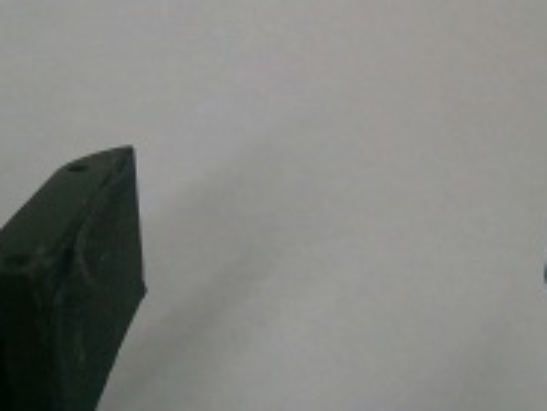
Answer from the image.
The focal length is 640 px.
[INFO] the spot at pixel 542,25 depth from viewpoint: 24.8 centimetres
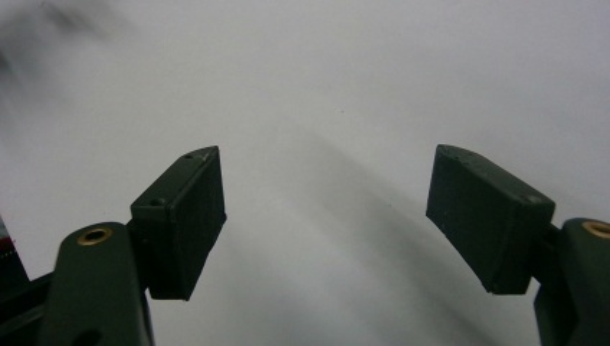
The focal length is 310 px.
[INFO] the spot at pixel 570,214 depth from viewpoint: 11.9 centimetres
